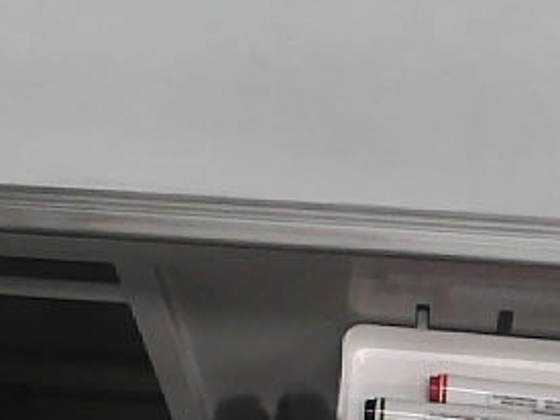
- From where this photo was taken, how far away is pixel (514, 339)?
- around 50.0 centimeters
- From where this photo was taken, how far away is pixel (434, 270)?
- around 39.2 centimeters
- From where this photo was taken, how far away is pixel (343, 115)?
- around 36.8 centimeters
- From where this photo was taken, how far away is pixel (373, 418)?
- around 49.1 centimeters
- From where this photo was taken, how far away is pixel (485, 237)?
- around 37.7 centimeters
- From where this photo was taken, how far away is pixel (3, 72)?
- around 38.5 centimeters
